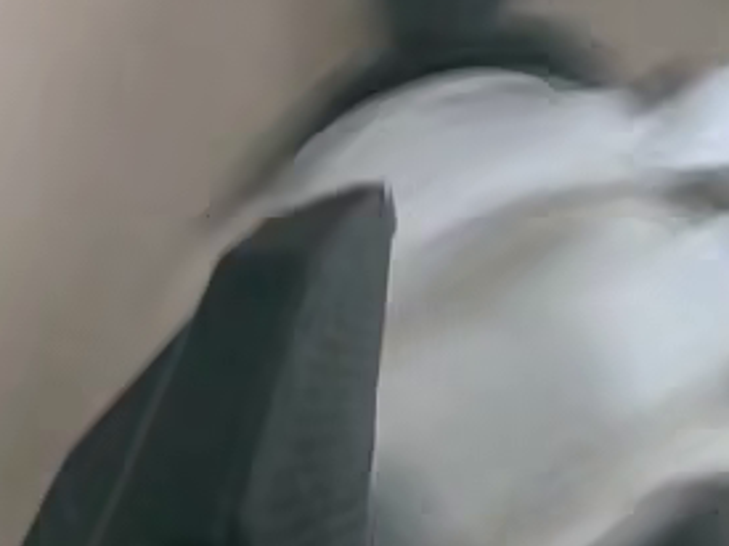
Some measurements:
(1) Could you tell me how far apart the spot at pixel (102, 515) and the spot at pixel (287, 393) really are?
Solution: 0.5 inches
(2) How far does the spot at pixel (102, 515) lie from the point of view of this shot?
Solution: 2.6 inches
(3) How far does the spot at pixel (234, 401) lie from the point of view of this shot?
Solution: 2.7 inches
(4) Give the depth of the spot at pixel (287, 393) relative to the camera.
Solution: 2.8 inches
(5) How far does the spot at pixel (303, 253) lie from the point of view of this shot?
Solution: 3.1 inches
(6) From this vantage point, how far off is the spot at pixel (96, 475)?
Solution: 2.7 inches
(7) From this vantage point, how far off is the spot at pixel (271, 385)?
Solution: 2.7 inches
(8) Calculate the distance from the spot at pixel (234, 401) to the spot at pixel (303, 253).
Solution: 0.6 inches
